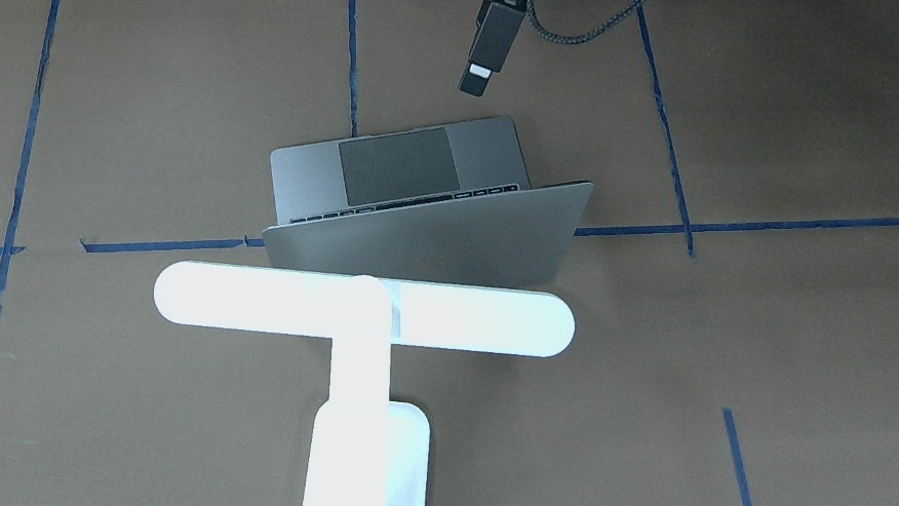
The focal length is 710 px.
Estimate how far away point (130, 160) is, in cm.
86.3
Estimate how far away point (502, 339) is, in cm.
46.1
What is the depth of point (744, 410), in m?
0.78
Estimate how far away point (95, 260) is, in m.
0.81
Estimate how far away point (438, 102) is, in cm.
91.7
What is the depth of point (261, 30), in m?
0.95
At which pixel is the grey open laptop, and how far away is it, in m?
(453, 208), 0.641 m
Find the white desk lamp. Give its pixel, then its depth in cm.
(368, 459), 41.6 cm
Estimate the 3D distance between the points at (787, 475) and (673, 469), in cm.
12.2
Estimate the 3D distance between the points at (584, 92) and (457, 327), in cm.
54.4
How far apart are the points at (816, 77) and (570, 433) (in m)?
0.59
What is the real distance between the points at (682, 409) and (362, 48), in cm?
57.6
